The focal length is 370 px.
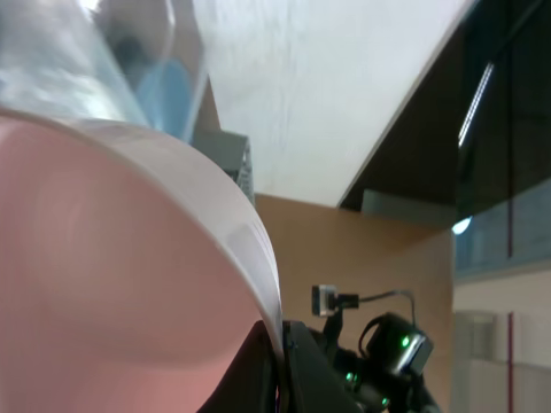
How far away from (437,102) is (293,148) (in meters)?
0.333

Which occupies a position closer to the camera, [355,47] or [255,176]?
[355,47]

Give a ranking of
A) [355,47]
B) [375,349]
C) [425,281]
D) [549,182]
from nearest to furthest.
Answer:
[375,349] < [355,47] < [425,281] < [549,182]

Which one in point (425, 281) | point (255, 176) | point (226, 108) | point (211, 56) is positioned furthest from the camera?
point (425, 281)

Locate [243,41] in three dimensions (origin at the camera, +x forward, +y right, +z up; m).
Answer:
(0.584, -0.050, 0.259)

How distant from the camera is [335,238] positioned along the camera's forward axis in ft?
4.086

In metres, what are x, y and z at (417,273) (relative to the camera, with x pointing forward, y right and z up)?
(1.219, 0.464, -0.220)

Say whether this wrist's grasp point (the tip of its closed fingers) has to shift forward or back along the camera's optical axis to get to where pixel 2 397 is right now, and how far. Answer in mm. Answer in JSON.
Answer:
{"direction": "forward", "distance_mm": 21}

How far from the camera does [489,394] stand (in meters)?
2.180

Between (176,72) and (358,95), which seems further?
(358,95)

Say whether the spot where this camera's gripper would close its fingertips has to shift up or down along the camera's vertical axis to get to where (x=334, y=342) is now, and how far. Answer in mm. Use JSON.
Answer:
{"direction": "down", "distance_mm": 137}

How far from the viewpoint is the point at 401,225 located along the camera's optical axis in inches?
49.92

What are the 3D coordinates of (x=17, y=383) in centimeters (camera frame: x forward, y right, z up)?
(11.8, -8.3, -5.7)

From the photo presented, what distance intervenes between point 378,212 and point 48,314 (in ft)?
4.025

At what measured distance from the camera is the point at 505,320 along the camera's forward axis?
6.774ft

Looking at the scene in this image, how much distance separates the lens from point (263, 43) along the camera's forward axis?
1.905ft

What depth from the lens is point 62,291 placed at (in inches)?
5.13

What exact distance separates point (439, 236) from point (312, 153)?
0.623 metres

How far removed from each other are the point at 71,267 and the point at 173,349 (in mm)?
46

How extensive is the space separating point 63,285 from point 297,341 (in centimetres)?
9.5

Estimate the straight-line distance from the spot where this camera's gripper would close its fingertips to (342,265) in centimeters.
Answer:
115.5

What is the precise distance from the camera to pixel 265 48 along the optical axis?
23.28 inches

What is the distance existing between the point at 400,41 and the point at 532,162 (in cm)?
148.6

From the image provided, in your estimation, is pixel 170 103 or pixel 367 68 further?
pixel 367 68

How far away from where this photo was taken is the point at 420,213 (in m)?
1.282

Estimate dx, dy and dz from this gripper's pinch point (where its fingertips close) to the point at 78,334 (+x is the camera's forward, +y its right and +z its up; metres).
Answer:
(0.037, -0.069, -0.012)

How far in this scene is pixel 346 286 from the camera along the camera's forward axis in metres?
1.198
